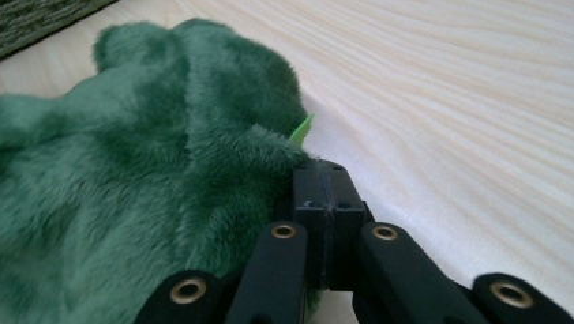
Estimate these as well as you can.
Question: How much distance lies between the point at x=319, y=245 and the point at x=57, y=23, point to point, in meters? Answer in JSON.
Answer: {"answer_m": 0.335}

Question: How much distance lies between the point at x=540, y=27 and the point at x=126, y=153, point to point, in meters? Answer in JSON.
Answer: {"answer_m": 0.234}

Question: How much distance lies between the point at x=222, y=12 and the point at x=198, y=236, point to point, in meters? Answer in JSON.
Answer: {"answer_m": 0.223}

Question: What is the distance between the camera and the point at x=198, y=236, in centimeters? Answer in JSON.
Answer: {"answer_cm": 8.1}

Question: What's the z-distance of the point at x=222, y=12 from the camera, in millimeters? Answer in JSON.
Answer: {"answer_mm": 247}

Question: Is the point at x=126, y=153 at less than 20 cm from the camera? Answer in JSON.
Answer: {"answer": true}

